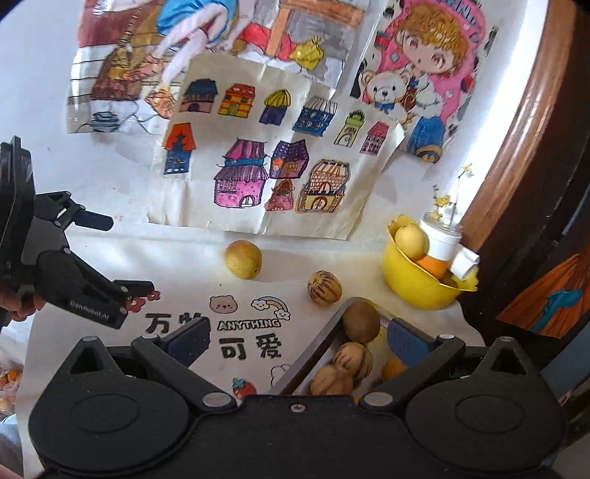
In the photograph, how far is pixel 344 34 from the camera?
286 mm

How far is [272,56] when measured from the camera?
0.940 ft

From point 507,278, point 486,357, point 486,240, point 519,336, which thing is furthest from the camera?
point 519,336

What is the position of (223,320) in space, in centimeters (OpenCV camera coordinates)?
(-9.7, 8.6, 34.4)

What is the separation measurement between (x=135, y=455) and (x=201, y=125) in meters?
0.36

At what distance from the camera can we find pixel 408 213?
553 millimetres

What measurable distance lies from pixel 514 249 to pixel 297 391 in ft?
2.18

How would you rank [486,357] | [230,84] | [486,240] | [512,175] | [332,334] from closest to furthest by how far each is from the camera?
[486,357]
[230,84]
[332,334]
[512,175]
[486,240]

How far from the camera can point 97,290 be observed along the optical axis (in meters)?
0.17

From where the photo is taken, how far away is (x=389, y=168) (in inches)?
18.43

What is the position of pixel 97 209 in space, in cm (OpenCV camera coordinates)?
(-30.8, -6.9, 34.0)

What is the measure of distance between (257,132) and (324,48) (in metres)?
0.15

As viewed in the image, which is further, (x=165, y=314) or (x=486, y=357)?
(x=165, y=314)

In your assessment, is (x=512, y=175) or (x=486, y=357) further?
(x=512, y=175)

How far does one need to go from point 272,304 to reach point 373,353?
0.17 m

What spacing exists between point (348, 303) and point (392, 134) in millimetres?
289

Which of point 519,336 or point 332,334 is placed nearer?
point 332,334

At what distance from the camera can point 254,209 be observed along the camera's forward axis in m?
0.43

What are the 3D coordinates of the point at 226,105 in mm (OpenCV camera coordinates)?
(-92, -192, 309)

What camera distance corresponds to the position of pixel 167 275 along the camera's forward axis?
36.8 cm

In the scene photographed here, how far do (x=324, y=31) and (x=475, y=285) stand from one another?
0.49 metres

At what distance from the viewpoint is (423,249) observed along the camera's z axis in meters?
0.43

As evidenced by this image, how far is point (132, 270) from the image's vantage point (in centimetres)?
34.7
